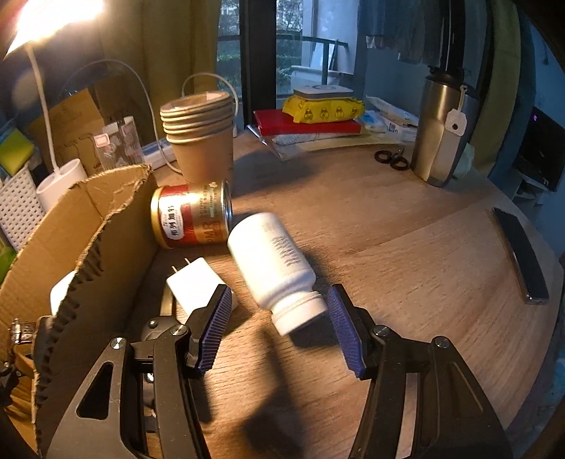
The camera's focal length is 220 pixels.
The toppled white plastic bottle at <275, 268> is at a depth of 121 millimeters.
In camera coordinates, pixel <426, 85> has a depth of 195 millimeters.
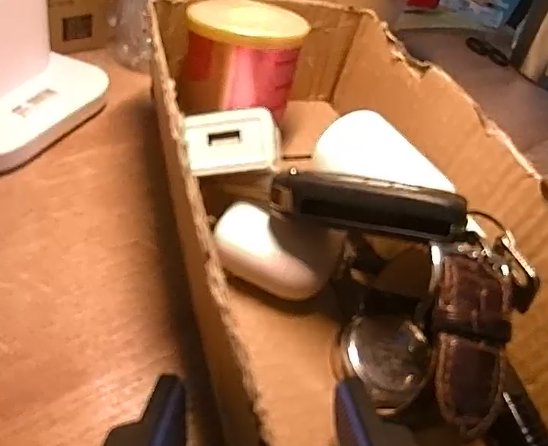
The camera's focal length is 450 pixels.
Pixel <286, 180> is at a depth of 147 millimeters.
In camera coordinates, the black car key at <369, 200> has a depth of 135 millimeters.
